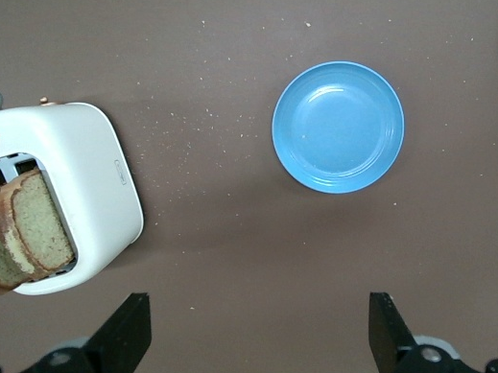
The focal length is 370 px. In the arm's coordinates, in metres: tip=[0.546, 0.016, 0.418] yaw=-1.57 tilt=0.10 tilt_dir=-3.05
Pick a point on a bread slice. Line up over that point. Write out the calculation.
Bread slice: at (26, 218)
Spot straight below the gripper: (274, 151)
Offset right in the image ≈ -0.250 m
Offset up in the image ≈ -0.031 m
Image right, in the arm's axes = (cos(yaw), sin(yaw)) = (cos(-1.57), sin(-1.57)) = (0.001, -1.000)
Image up, in the arm's axes = (-sin(yaw), cos(yaw)) = (1.000, 0.001)
Move = offset right * image right + offset up * image up = -0.250 * (0.001, -1.000) + (-0.031) * (1.000, 0.001) = (-0.031, 0.250) m
Goal = tip + move = (0.546, 0.016) + (-0.031, 0.250) = (0.515, 0.266) m
Length of the move = sqrt((-0.031)^2 + 0.250^2) = 0.252 m
Lined up already (within 0.02 m)? 0.252 >= 0.02, so no
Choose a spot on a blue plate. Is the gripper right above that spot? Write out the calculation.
Blue plate: at (337, 118)
Spot straight below the gripper: (274, 151)
Offset right in the image ≈ 0.096 m
Offset up in the image ≈ 0.046 m
Image right, in the arm's axes = (cos(yaw), sin(yaw)) = (cos(-1.57), sin(-1.57)) = (0.001, -1.000)
Image up, in the arm's axes = (-sin(yaw), cos(yaw)) = (1.000, 0.001)
Move = offset right * image right + offset up * image up = 0.096 * (0.001, -1.000) + 0.046 * (1.000, 0.001) = (0.046, -0.096) m
Goal = tip + move = (0.546, 0.016) + (0.046, -0.096) = (0.592, -0.080) m
Length of the move = sqrt(0.046^2 + (-0.096)^2) = 0.106 m
Lined up (within 0.02 m)? 0.106 >= 0.02, so no
